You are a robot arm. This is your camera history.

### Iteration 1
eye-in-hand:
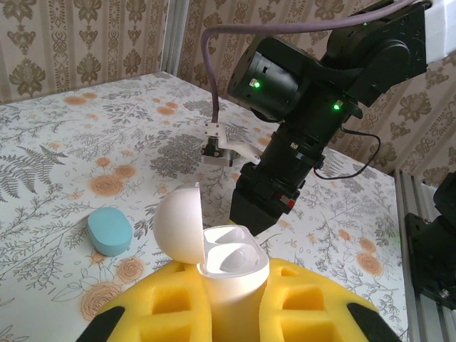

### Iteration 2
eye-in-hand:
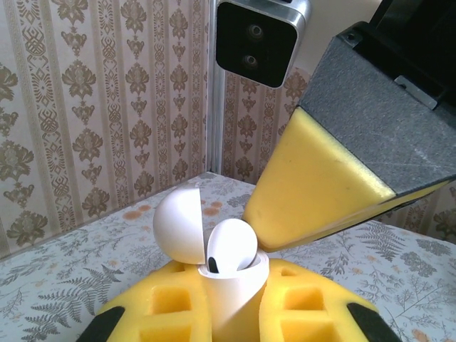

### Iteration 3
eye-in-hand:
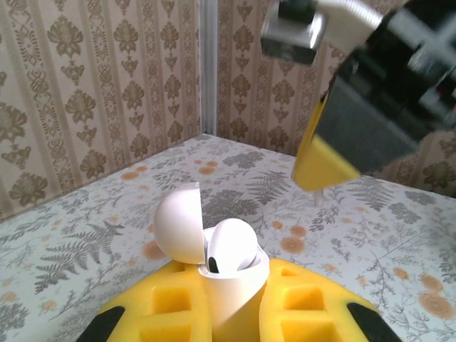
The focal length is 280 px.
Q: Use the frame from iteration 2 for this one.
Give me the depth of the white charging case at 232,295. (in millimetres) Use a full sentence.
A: From the lens, the white charging case at 232,295 is about 70 mm away.
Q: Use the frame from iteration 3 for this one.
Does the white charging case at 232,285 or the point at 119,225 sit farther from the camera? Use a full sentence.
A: Ranking the white charging case at 232,285 and the point at 119,225 by depth, the farther comes out as the point at 119,225.
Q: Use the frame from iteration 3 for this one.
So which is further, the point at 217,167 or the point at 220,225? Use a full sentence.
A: Depth comparison of the point at 217,167 and the point at 220,225: the farther is the point at 217,167.
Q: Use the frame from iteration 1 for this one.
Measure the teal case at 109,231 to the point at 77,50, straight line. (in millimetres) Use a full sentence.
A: Measured point to point, the teal case at 109,231 and the point at 77,50 are 486 mm apart.
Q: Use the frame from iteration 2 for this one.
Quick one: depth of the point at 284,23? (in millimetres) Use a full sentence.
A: Seen from the camera, the point at 284,23 lies at a depth of 125 mm.
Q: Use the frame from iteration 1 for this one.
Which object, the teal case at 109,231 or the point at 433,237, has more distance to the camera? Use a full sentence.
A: When the teal case at 109,231 and the point at 433,237 are compared by camera distance, the farther is the point at 433,237.
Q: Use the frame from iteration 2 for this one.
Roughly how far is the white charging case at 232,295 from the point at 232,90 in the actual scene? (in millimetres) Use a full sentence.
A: The point at 232,90 lies at a distance from the white charging case at 232,295 of about 851 mm.
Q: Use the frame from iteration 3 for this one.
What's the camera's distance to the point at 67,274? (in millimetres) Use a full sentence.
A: From the lens, the point at 67,274 is about 391 mm away.
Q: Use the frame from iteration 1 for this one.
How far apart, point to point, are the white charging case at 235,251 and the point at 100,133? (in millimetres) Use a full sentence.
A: The white charging case at 235,251 and the point at 100,133 are 478 mm apart.
